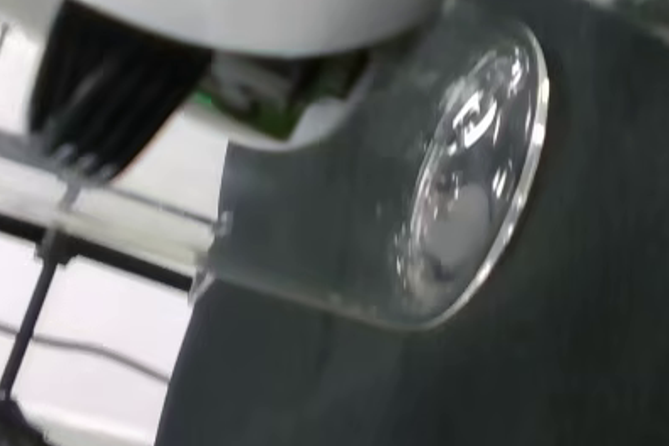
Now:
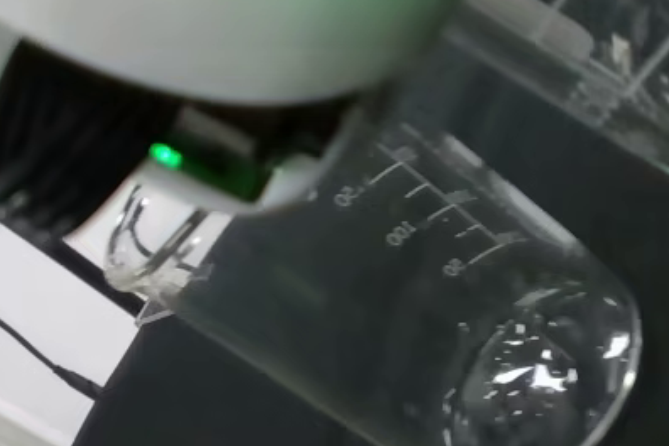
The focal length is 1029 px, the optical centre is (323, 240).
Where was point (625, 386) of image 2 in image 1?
[535, 144]
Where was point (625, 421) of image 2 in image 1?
[543, 178]
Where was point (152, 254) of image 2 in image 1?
moved
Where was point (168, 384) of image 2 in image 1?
[213, 349]
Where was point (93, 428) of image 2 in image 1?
[169, 418]
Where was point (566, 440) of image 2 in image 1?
[494, 222]
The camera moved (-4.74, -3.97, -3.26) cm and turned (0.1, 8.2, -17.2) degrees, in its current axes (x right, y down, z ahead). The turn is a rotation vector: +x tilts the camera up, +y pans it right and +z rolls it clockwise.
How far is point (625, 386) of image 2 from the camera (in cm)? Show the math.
In image 1: (535, 144)
Lens distortion: small
With the camera's turn undone = (535, 144) rotated by (-0.1, -8.2, 17.2) degrees = (405, 192)
Disparity in x = 405 - 625 = -220 px
Pixels from centre = 405 - 323 = 82 px
Depth = (focal length * move right - pixels from centre * move ahead) / disparity = (1029 * (-4.74) - 82 * (-3.26)) / (-220) = (-4877.46 - (-267.32)) / (-220) = -4610.14 / (-220) = 21.0 cm
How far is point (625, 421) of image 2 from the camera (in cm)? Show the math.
In image 1: (543, 178)
Lens distortion: small
With the camera's turn undone = (543, 178) rotated by (-0.1, -8.2, 17.2) degrees = (403, 226)
Disparity in x = 403 - 625 = -222 px
Pixels from centre = 403 - 323 = 80 px
Depth = (focal length * move right - pixels from centre * move ahead) / disparity = (1029 * (-4.74) - 80 * (-3.26)) / (-222) = (-4877.46 - (-260.8)) / (-222) = -4616.66 / (-222) = 20.8 cm
